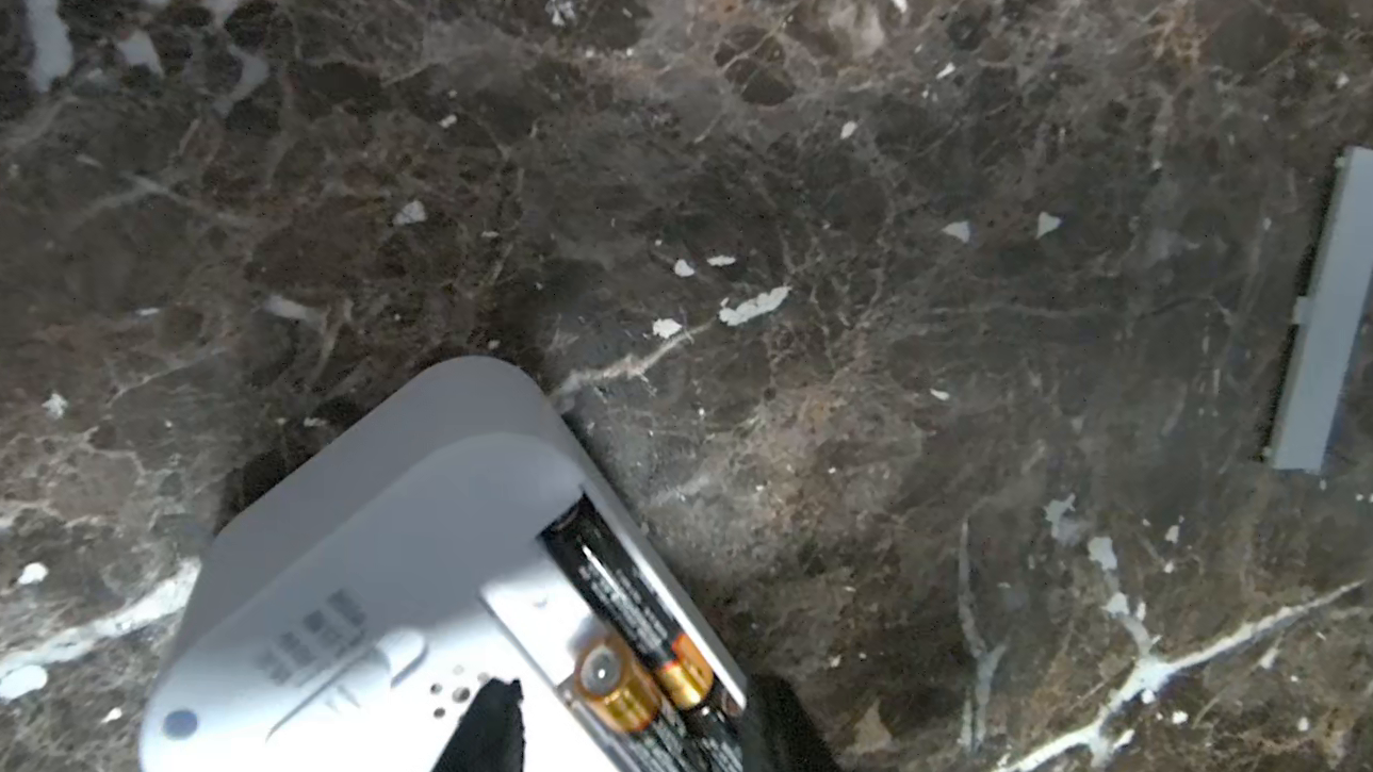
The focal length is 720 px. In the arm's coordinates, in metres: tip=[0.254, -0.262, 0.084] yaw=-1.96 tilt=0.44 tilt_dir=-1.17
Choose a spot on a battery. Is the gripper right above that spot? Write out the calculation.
Battery: at (587, 548)
Going straight down, the gripper lands at: (579, 615)
Error right in the picture ≈ 0.001 m
Error up in the picture ≈ 0.010 m
Picture right, in the arm's axes = (cos(yaw), sin(yaw)) = (cos(-1.96), sin(-1.96)) = (-0.379, -0.925)
Picture up, in the arm's axes = (-sin(yaw), cos(yaw)) = (0.925, -0.379)
Move = error right × picture right + error up × picture up = 0.001 × (-0.379, -0.925) + 0.010 × (0.925, -0.379) = (0.009, -0.005) m
New position = tip + move = (0.254, -0.262) + (0.009, -0.005) = (0.263, -0.267) m
Length of the move = √(0.009² + (-0.005)²) = 0.010 m
Lined up (within 0.02 m)? 0.010 < 0.02, so yes
